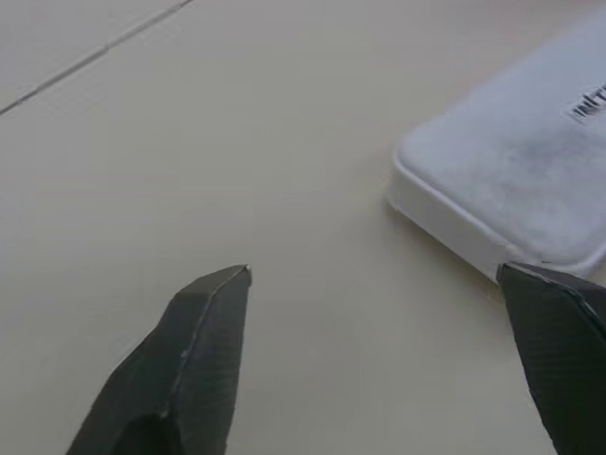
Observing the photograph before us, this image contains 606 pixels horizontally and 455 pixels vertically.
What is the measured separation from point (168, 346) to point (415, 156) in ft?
0.417

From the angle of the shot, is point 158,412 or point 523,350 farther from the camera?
point 523,350

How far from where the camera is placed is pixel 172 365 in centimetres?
6.2

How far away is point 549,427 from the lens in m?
0.075

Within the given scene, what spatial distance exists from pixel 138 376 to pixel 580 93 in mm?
204

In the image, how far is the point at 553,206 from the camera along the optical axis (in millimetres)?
150

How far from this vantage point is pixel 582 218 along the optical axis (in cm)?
14.6

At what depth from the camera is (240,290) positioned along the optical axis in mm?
91

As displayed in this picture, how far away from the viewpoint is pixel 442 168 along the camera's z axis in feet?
0.533

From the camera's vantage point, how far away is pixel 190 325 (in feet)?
0.225

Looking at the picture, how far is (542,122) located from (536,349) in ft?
0.413

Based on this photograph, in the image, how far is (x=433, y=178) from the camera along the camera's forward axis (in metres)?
0.160

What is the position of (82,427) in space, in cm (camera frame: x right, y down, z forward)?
(-2.9, 2.6, 5.8)

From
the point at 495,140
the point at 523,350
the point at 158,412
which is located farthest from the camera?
the point at 495,140

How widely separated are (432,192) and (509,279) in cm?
7.0

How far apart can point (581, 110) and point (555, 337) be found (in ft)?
0.472

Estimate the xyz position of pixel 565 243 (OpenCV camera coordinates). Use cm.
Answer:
(8.5, 0.5, 14.0)

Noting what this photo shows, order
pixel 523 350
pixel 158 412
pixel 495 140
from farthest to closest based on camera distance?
1. pixel 495 140
2. pixel 523 350
3. pixel 158 412

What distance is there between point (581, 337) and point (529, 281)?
19mm

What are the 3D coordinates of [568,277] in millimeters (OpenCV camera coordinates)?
(48, 9, 78)

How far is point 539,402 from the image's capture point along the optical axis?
7.9 centimetres
